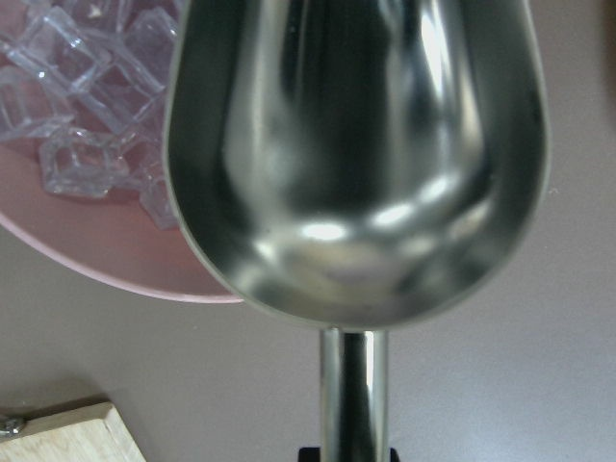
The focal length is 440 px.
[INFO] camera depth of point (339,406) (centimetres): 8.1
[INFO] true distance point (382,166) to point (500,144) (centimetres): 3.3
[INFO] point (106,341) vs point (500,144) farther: point (106,341)
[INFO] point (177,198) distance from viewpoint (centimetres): 9.3
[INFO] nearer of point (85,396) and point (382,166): point (382,166)
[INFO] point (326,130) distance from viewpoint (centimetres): 8.8
